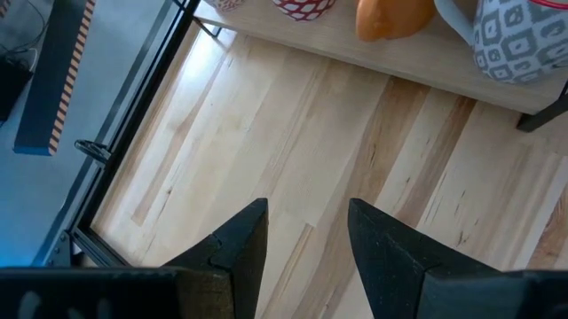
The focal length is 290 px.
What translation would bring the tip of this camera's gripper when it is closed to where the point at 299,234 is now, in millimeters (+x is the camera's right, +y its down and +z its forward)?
(5, 61, 208)

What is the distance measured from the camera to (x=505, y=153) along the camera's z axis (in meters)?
0.262

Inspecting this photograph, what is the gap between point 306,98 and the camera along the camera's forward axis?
13.65 inches

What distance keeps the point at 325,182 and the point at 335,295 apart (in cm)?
11.7

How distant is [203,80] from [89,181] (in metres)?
0.236

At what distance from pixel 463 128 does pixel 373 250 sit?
25.2 centimetres

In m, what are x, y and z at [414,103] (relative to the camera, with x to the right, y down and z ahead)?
(0.135, -0.062, 0.300)

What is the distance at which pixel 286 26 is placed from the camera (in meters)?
0.324

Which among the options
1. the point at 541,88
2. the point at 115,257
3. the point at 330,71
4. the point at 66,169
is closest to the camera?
the point at 541,88

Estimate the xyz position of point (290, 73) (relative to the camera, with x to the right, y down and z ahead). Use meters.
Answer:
(0.006, -0.111, 0.361)

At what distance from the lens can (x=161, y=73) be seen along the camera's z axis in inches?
17.31

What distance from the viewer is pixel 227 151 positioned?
0.373 m

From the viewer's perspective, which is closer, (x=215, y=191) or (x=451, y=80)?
(x=451, y=80)

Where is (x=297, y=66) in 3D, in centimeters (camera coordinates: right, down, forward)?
(1.5, -11.9, 36.0)

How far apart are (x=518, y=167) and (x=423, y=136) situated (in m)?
0.084

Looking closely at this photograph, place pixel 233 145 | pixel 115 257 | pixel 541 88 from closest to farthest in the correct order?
pixel 541 88 < pixel 233 145 < pixel 115 257

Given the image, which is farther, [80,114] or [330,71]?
[80,114]

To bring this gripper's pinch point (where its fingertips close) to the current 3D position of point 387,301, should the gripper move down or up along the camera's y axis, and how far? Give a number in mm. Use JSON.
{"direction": "down", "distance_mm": 18}

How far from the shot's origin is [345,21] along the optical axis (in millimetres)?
298

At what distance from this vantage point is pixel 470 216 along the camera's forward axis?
0.858ft

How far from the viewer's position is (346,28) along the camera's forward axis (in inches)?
11.68

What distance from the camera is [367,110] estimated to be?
0.316 meters

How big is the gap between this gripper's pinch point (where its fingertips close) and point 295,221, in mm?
217

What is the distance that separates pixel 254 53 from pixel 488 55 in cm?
27.2

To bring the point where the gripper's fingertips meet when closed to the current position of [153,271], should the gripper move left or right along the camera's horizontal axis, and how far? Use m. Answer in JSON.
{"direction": "left", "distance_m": 0.026}

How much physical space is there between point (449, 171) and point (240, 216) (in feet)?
0.834
